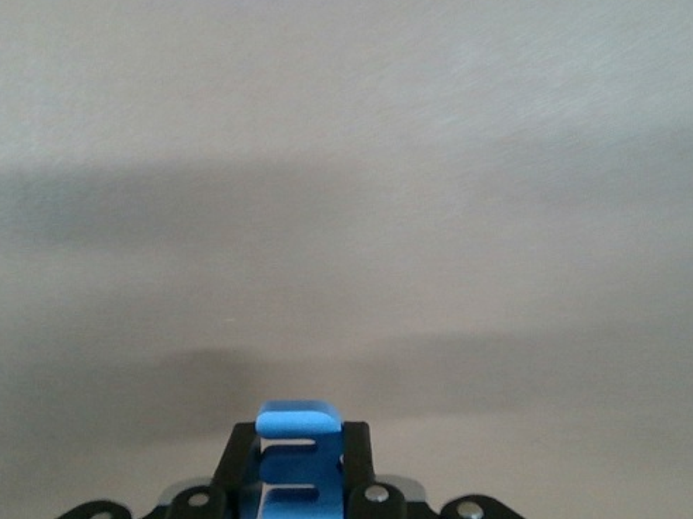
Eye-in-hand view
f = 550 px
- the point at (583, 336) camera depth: 0.22 m
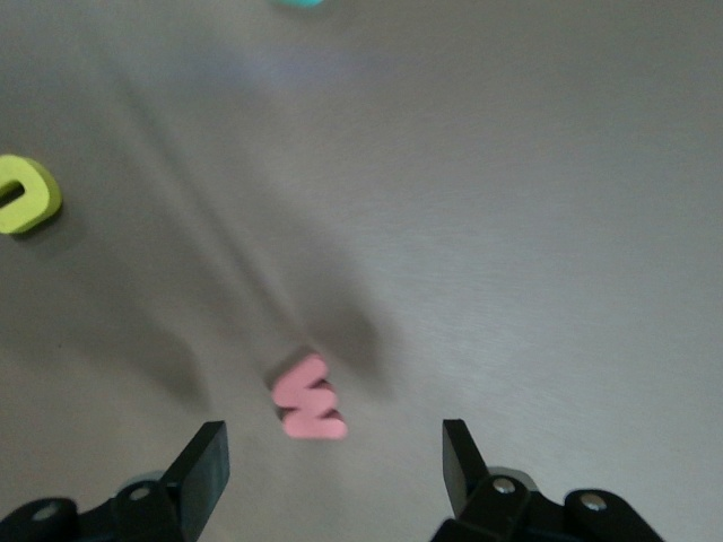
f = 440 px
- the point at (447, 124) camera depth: 0.17 m
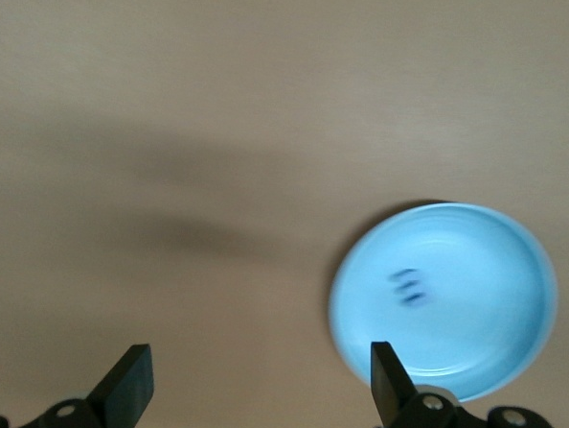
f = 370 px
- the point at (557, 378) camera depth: 0.37 m
